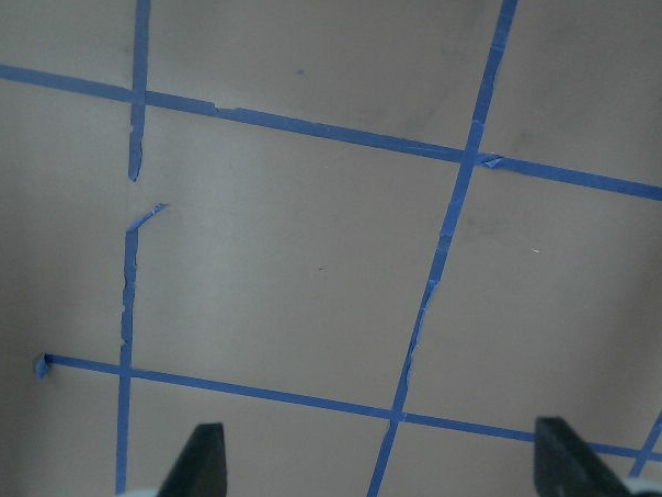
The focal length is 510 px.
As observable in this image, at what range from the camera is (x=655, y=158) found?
1.218ft

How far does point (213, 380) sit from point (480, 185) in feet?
0.919

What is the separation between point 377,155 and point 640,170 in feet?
0.644

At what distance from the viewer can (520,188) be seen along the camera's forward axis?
38.2 cm

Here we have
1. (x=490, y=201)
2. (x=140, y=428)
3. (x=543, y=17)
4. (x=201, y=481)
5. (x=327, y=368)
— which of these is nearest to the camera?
(x=201, y=481)

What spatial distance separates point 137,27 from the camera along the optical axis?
350 millimetres

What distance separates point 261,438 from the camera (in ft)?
1.550

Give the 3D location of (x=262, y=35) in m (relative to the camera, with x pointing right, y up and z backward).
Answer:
(-0.047, 0.146, -0.350)

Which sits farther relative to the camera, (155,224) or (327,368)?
(327,368)

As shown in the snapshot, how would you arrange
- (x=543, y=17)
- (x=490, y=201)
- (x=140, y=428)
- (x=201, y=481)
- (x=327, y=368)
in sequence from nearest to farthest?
(x=201, y=481)
(x=543, y=17)
(x=490, y=201)
(x=327, y=368)
(x=140, y=428)

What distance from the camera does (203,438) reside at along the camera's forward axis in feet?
0.442

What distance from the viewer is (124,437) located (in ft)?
1.561

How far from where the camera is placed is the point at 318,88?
0.361 metres

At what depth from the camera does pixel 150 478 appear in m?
0.493

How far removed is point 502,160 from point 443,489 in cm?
31.9

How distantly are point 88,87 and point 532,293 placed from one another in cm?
37.3

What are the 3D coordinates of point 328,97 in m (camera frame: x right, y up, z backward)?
(-0.002, 0.108, -0.363)

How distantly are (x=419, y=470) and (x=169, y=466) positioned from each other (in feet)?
0.781

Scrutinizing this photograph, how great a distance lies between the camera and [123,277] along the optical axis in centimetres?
41.7

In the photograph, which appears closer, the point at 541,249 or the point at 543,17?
the point at 543,17

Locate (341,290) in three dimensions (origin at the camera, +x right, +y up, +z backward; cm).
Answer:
(0.9, -3.4, -41.6)

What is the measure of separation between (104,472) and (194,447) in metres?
0.438

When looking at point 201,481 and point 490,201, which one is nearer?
point 201,481
